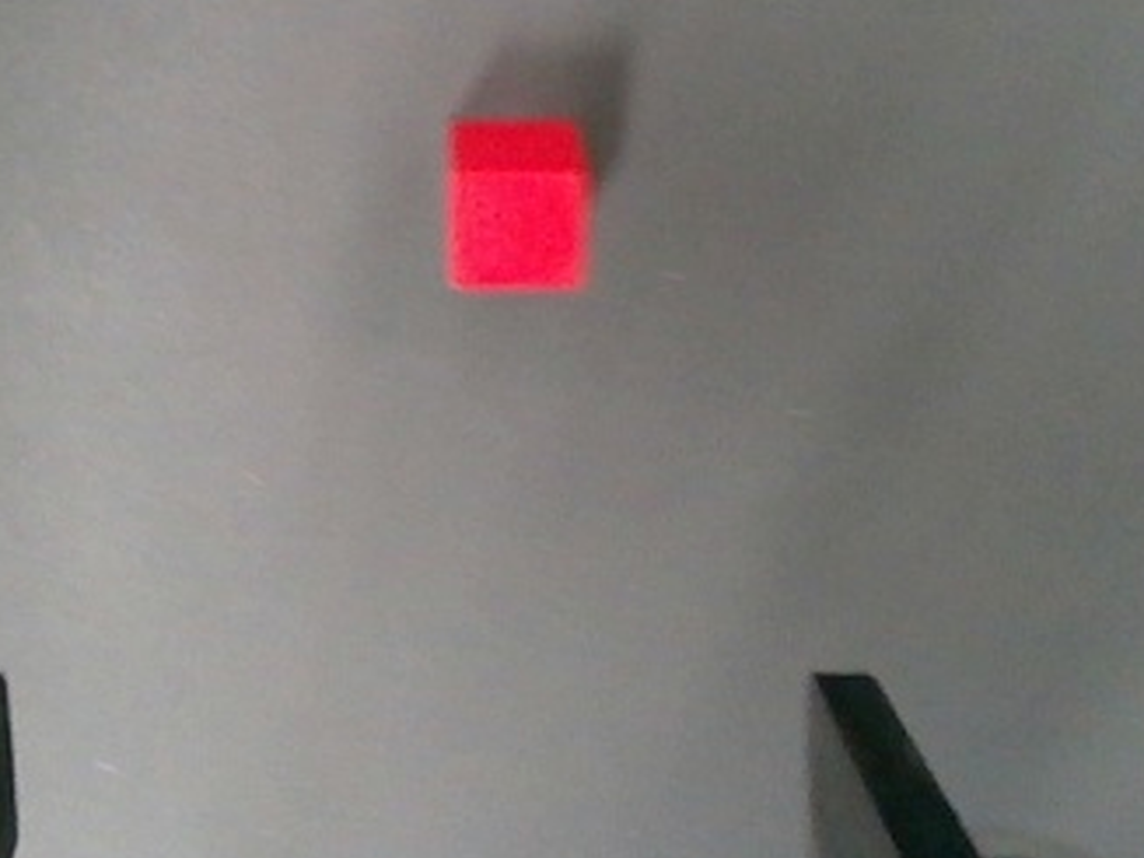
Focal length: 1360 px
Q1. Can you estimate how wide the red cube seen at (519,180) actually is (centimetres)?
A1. About 3.5 cm.

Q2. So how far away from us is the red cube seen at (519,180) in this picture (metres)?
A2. Its depth is about 0.341 m.

